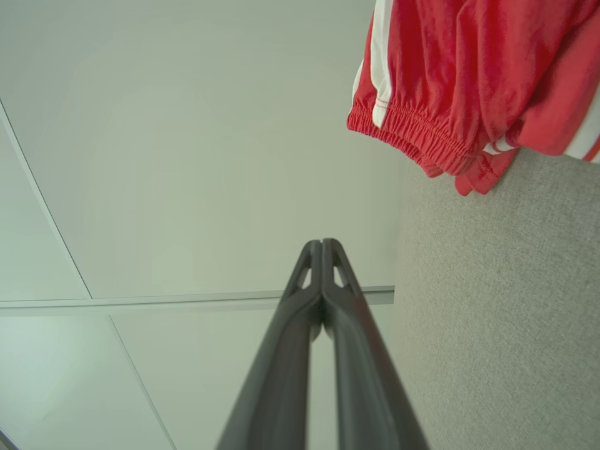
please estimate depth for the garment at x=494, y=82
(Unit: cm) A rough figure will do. 13 centimeters
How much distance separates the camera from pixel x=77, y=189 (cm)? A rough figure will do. 51 centimeters
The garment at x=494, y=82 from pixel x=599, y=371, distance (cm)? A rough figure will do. 14 centimeters
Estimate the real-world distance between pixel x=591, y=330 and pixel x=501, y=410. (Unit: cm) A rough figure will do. 9 centimeters
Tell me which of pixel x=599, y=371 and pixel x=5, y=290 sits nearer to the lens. pixel x=599, y=371
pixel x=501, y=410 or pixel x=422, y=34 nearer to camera pixel x=422, y=34
